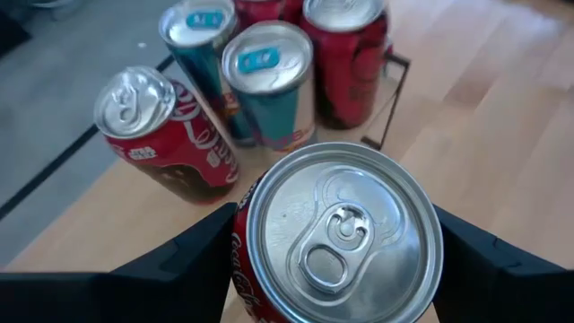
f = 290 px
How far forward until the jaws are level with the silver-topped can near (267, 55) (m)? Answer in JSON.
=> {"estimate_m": 0.083}
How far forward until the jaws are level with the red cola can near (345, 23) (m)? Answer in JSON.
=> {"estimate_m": 0.112}
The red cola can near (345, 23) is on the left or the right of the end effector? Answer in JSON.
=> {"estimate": "right"}
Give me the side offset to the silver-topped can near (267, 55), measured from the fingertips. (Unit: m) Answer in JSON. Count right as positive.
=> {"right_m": -0.023}
